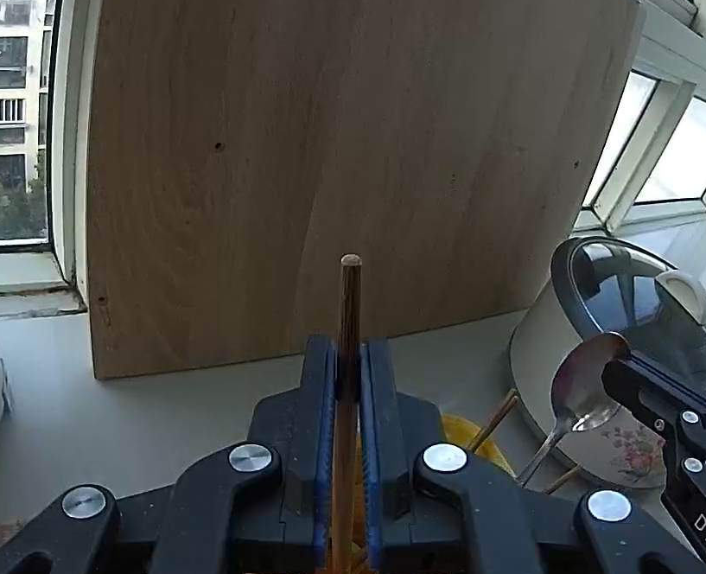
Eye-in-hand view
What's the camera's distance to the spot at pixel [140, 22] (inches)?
About 10.6 in from the camera.
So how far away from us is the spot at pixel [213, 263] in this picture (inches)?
Somewhere near 15.8 in.
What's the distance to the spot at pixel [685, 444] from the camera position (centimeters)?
Its depth is about 15.8 cm.
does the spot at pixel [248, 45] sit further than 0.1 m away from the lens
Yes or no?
yes
